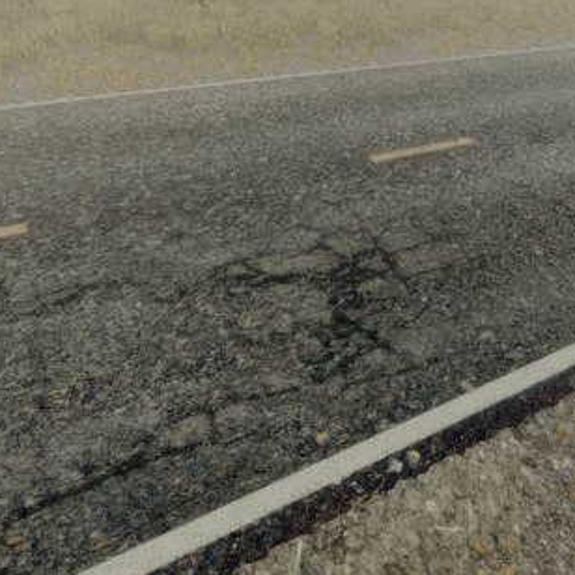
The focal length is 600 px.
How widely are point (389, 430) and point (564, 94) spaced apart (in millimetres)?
8282

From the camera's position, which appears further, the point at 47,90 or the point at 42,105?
the point at 47,90

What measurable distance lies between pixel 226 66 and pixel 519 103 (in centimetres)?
546

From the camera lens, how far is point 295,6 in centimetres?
1299

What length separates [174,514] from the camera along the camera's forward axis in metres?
4.06

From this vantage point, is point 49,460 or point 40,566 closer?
point 40,566

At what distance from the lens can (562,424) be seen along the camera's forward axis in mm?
4742

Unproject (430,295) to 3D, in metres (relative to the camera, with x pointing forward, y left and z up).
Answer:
(5.63, -1.36, -0.05)

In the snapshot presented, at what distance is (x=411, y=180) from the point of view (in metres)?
7.26

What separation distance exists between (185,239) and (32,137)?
10.6 ft

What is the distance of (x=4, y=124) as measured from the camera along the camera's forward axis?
27.0 ft

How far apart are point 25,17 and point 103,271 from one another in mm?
10081

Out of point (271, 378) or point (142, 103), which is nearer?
point (271, 378)

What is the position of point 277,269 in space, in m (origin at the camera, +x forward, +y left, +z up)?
(5.82, 0.08, 0.20)

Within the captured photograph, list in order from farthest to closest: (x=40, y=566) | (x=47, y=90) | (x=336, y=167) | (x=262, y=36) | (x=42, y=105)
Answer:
(x=262, y=36) > (x=47, y=90) > (x=42, y=105) > (x=336, y=167) > (x=40, y=566)

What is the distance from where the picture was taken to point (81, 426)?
4485mm

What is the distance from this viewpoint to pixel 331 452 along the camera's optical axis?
440 cm

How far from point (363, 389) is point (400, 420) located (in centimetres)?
38

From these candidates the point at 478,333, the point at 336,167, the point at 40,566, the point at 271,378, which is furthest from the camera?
the point at 336,167

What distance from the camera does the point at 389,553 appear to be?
4.02 metres

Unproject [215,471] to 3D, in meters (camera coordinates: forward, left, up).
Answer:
(4.27, 0.45, -1.17)

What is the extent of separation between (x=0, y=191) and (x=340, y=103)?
16.5 ft

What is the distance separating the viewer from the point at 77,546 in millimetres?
3908
